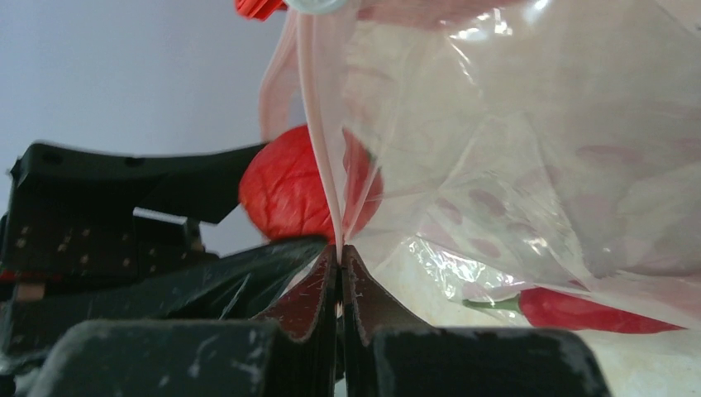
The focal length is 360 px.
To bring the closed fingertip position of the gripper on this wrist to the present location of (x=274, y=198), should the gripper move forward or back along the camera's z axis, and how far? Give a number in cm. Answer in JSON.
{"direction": "forward", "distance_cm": 2.3}

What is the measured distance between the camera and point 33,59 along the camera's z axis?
53.6 centimetres

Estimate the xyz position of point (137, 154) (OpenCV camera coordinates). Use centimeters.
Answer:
(-37.7, -8.2, 62.7)

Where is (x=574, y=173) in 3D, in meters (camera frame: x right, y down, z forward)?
(0.186, -0.023, 0.295)

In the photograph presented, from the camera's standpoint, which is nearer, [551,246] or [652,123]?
[652,123]

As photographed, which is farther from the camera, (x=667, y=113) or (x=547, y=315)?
(x=547, y=315)

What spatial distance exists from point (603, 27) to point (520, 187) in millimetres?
140

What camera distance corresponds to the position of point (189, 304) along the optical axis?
0.145m

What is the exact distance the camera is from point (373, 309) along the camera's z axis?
3.21 inches

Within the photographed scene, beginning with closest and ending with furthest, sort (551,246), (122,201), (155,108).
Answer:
1. (122,201)
2. (551,246)
3. (155,108)

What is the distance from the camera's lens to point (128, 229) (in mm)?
180

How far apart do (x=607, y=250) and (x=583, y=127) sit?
101 mm

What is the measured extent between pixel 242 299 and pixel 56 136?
0.603 m

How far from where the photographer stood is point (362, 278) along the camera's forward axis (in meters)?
0.104

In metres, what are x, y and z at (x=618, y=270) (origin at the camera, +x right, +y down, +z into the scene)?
(0.212, 0.055, 0.279)

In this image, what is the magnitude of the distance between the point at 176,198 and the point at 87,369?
0.179 metres

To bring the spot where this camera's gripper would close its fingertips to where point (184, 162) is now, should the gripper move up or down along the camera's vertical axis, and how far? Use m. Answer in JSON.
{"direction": "up", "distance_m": 0.040}

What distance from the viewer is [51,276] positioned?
0.478ft

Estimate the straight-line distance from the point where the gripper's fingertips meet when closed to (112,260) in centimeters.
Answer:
10.8

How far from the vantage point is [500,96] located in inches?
13.36

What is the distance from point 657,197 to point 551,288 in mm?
103

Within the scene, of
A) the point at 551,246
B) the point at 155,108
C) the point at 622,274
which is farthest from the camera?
the point at 155,108

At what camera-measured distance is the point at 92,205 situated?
174 millimetres

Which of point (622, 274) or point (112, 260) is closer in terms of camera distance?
point (112, 260)

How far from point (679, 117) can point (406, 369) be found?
1.051 ft

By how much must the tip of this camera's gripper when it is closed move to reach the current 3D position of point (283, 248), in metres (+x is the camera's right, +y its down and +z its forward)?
(-0.026, 0.001, 0.010)

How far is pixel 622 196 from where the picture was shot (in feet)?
0.905
